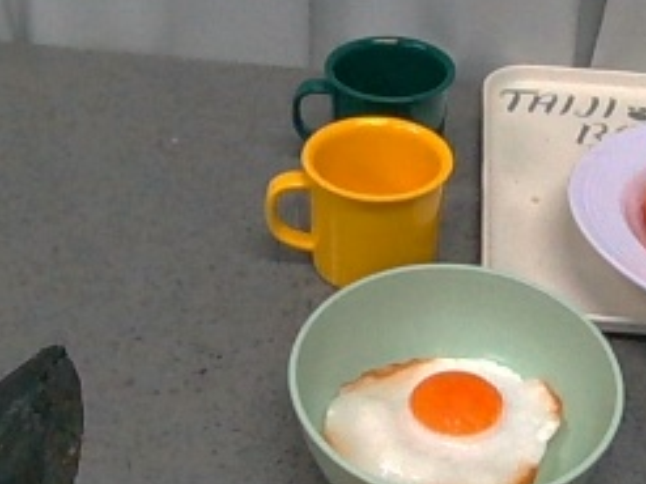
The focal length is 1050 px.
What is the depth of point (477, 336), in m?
0.48
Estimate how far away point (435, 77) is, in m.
0.63
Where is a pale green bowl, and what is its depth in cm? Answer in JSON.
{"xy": [432, 310], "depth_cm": 47.7}
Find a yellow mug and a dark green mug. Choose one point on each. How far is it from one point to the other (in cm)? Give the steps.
Yellow mug: at (375, 173), depth ≈ 56.1 cm
Dark green mug: at (398, 77), depth ≈ 64.1 cm
Offset in the image plane ≈ 6.2 cm
Depth offset = 64.1 − 56.1 = 8.0 cm
Distance = √(offset in the image plane² + depth offset²) = √(6.2² + 8.0²) = 10.1 cm
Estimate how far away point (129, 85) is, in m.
0.73
